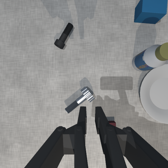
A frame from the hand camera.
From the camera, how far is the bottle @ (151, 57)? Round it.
Somewhere near 21 cm.

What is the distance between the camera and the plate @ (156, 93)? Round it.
It's about 28 cm away.

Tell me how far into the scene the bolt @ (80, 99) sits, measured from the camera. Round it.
26 cm or so.

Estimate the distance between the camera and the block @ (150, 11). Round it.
Its depth is about 25 cm.

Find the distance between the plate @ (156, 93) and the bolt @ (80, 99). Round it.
Roughly 20 cm.

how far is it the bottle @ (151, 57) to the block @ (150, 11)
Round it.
The distance is about 12 cm.

